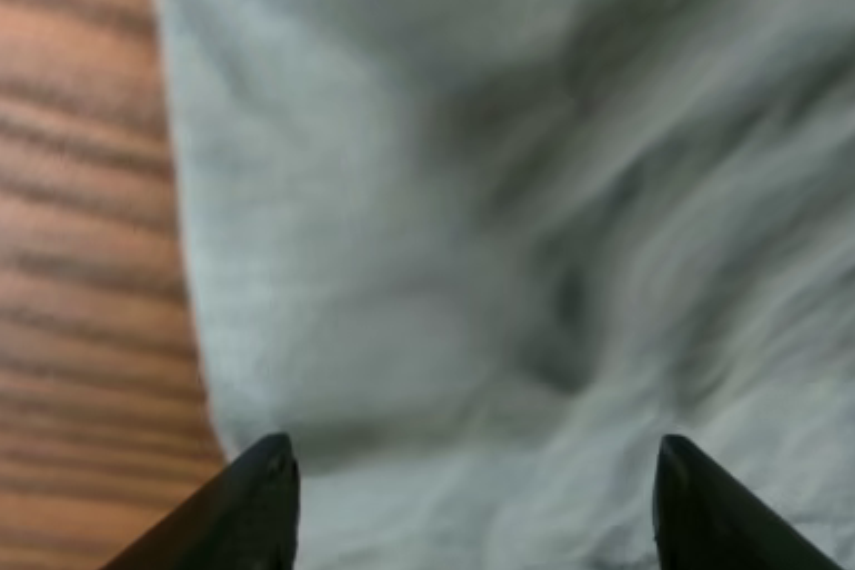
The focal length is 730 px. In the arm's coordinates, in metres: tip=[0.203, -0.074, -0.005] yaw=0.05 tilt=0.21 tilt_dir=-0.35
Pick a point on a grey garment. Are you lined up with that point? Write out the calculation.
Grey garment: pixel (682, 101)
Where the gripper would land: (462, 413)
Gap right in the image ≈ 0.025 m
Gap up in the image ≈ 0.047 m
Image right, in the arm's axes = (cos(yaw), sin(yaw)) = (cos(0.05), sin(0.05)) = (0.999, 0.050)
Image up, in the arm's axes = (-sin(yaw), cos(yaw)) = (-0.050, 0.999)
Move = gap right × image right + gap up × image up = 0.025 × (0.999, 0.050) + 0.047 × (-0.050, 0.999) = (0.023, 0.048) m
Target = tip + move = (0.203, -0.074) + (0.023, 0.048) = (0.226, -0.026) m
Length of the move = √(0.023² + 0.048²) = 0.053 m
Lined up (within 0.02 m)? 0.053 ≥ 0.02, so no
